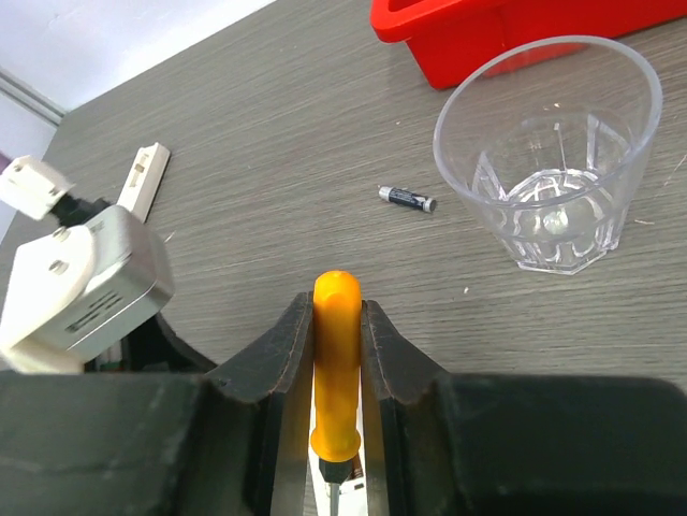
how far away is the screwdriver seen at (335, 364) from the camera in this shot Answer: 5.4 inches.
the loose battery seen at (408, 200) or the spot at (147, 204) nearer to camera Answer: The loose battery seen at (408, 200).
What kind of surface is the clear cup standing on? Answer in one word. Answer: Table
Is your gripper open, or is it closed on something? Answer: My gripper is closed around an orange handle.
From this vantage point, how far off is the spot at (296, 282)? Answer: 12.3 inches.
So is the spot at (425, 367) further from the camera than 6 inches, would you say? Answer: No.
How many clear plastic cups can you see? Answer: There is one clear plastic cup.
